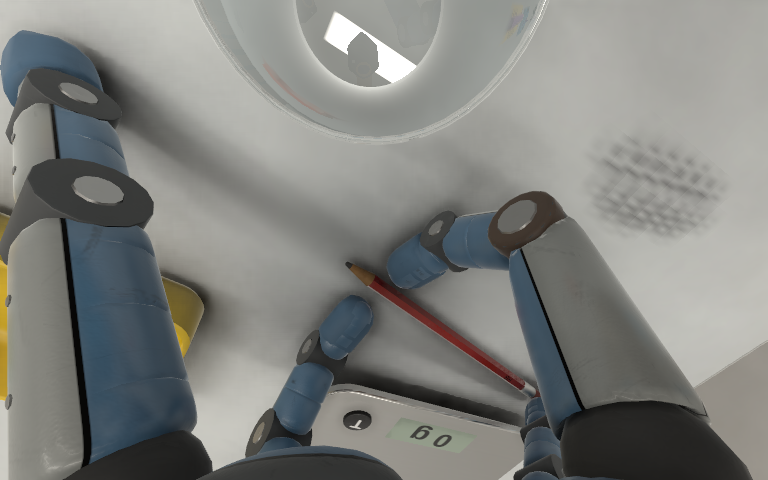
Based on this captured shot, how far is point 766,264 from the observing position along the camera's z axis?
17.2cm

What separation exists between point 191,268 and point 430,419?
0.552 ft

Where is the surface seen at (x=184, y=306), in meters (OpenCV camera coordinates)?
(-0.093, 0.031, 0.141)

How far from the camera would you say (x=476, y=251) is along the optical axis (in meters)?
0.105

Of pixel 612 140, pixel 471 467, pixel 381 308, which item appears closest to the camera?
pixel 612 140

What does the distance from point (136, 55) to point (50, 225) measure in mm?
83

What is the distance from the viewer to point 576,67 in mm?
117

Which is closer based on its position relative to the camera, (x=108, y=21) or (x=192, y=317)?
(x=108, y=21)

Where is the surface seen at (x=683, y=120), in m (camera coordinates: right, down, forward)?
(0.128, -0.051, 0.130)

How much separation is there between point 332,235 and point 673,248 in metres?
0.181

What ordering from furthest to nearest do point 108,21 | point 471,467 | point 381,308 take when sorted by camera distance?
1. point 471,467
2. point 381,308
3. point 108,21

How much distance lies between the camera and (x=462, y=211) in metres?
0.145

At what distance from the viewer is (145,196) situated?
0.250 ft

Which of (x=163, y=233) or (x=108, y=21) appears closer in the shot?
(x=108, y=21)

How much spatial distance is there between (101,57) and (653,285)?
0.917ft

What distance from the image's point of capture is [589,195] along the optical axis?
0.144 metres

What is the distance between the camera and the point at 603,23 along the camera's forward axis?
11.1 centimetres

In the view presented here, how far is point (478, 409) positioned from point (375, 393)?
9.2cm

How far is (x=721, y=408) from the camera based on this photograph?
79.4cm

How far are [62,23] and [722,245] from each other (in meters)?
0.307

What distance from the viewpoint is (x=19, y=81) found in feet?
0.277

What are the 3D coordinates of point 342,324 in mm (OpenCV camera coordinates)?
(-21, 42, 151)

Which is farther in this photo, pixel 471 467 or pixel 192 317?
pixel 471 467
